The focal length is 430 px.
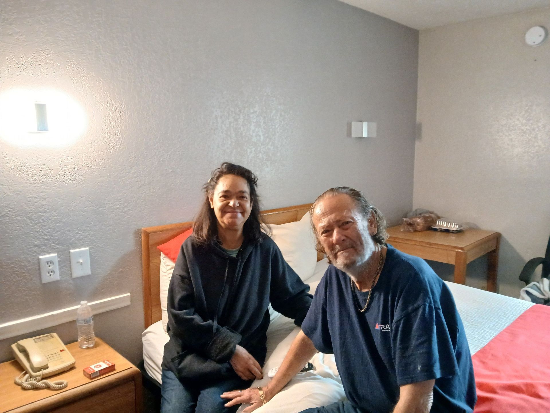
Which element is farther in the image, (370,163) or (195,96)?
(370,163)

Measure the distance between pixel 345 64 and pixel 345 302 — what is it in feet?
7.01

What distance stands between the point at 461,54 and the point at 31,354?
3456mm

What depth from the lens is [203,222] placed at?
175cm

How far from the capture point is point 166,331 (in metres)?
1.79

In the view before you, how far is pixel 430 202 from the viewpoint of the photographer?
373 centimetres

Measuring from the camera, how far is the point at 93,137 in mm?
1807

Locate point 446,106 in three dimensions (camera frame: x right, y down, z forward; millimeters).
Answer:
(1407, -817, 3533)

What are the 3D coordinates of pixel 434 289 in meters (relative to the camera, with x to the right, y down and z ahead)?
(0.42, 0.22, 1.13)

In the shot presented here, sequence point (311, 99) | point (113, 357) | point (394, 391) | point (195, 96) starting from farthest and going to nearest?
point (311, 99), point (195, 96), point (113, 357), point (394, 391)

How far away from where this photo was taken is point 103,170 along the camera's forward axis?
185cm

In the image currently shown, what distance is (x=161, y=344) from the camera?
6.14 ft

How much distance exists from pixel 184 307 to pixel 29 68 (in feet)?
3.51

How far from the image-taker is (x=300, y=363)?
1.44 meters

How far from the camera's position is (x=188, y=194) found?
7.20ft

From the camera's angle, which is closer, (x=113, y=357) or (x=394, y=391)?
(x=394, y=391)

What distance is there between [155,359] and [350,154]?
1965 mm

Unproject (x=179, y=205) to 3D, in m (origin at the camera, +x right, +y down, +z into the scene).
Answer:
(-0.48, 0.00, 2.15)

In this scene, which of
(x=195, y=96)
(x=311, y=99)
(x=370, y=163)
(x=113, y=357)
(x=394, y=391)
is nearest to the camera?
(x=394, y=391)

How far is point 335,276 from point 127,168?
3.64ft

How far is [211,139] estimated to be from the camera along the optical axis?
2258mm

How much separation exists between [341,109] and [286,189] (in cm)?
76

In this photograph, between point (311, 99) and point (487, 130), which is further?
point (487, 130)
